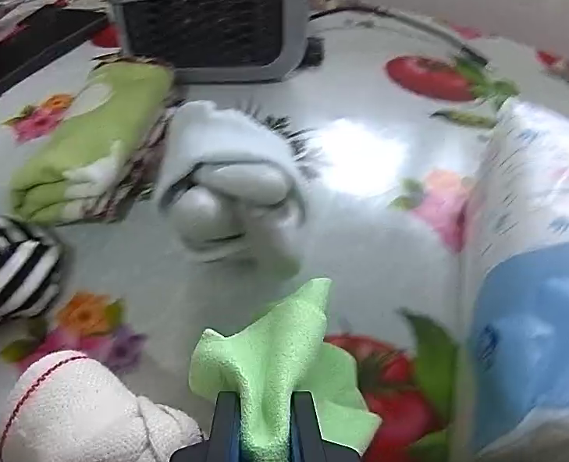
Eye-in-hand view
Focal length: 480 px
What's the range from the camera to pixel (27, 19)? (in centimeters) about 40.7cm
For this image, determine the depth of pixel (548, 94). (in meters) about 0.321m
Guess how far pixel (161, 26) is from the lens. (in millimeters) about 257mm
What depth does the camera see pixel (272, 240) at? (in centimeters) about 16.6cm
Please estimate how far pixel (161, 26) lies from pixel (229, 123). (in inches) about 4.7in
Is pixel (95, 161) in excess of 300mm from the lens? no
